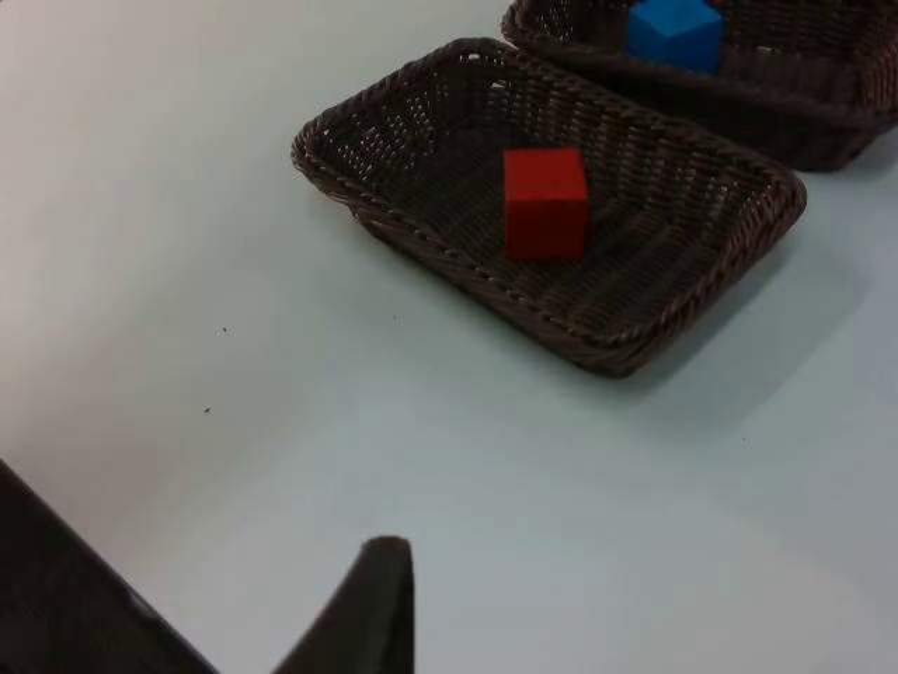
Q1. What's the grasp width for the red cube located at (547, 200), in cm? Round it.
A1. Approximately 5 centimetres.

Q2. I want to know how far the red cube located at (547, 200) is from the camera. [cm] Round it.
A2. It's roughly 51 centimetres from the lens.

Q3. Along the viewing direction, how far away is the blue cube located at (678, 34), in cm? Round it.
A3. 61 centimetres, roughly.

